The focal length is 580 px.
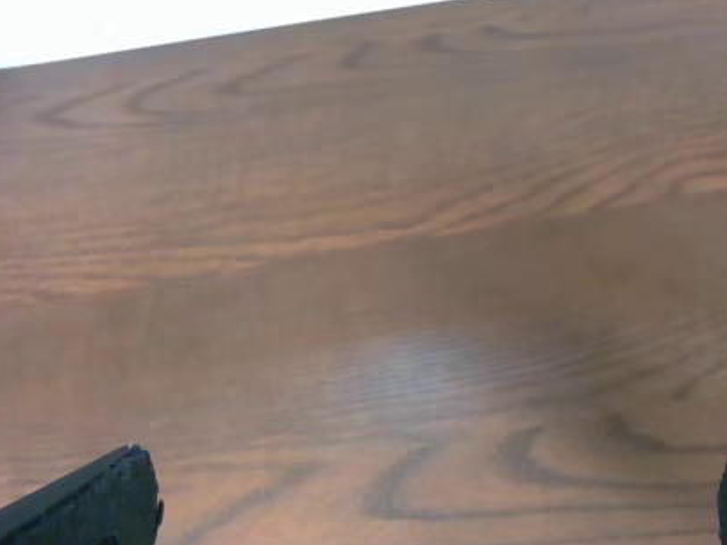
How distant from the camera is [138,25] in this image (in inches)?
28.23

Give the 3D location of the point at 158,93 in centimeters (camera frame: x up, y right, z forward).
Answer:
(19.5, -22.1, 66.5)

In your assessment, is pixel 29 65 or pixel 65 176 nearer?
pixel 65 176

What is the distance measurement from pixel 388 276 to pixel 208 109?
297mm

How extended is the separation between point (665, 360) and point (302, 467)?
0.892 ft

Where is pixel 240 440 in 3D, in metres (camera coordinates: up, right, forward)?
(-0.120, -0.086, 0.423)

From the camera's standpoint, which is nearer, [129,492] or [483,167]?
[129,492]

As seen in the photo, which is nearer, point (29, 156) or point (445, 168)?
point (445, 168)

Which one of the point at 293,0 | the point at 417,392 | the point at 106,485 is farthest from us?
the point at 293,0

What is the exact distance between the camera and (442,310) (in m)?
0.456

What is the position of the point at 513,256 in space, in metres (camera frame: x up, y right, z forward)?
(0.013, 0.126, 0.473)

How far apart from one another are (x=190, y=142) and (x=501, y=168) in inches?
12.40

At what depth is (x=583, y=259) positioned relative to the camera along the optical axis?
1.512 ft

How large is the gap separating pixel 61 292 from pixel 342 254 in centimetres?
24.3

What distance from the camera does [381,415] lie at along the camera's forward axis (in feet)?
1.364

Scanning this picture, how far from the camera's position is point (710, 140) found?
51.1cm

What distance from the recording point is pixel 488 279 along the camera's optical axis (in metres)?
0.464

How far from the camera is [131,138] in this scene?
630 millimetres

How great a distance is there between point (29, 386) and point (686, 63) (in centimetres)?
67.8

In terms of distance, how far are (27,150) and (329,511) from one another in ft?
1.642

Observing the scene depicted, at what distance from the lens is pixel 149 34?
2.385ft

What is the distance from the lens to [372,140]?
575 mm

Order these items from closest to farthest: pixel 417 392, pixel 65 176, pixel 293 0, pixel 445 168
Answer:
pixel 417 392
pixel 445 168
pixel 65 176
pixel 293 0
